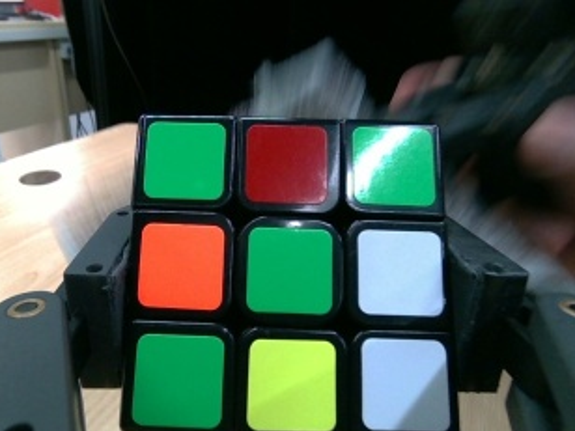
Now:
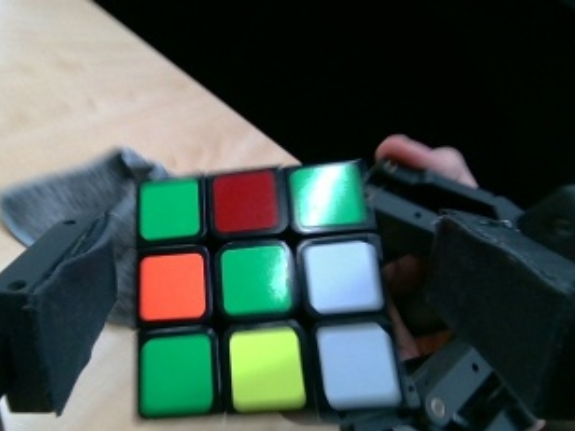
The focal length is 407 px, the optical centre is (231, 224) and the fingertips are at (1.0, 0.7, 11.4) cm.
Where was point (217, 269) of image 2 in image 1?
[242, 251]
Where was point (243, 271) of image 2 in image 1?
[275, 257]
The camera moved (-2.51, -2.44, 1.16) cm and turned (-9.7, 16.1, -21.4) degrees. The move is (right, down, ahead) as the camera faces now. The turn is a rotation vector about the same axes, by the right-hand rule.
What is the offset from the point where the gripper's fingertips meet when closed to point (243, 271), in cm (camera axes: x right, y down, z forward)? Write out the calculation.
Match in image 1: (275, 257)
Lens distortion: small
With the camera's turn undone = (275, 257) rotated by (9.7, -16.1, 21.4) degrees = (160, 182)
Disparity in y = 182 − 271 = -89 px
Pixels from centre = 182 − 224 = -42 px
Depth = (focal length × move down − pixels from centre × move ahead) ÷ disparity = (407 × (-2.44) − (-42) × 1.16) ÷ (-89) = (-993.08 − (-48.72)) ÷ (-89) = -944.36 ÷ (-89) = 10.6 cm
Right of the camera = (x − centre x) × depth ÷ focal length = (243 − 231) × 10.6 ÷ 407 = 0.3 cm
Down from the camera = (y − centre y) × depth ÷ focal length = (271 − 224) × 10.6 ÷ 407 = 1.2 cm
Offset = (right, down, depth) − fingertips = (0.3, 1.2, 10.6) − (1.0, 0.7, 11.4) = (-0.7, 0.5, -0.8) cm
Is that point where the fingertips would close? yes
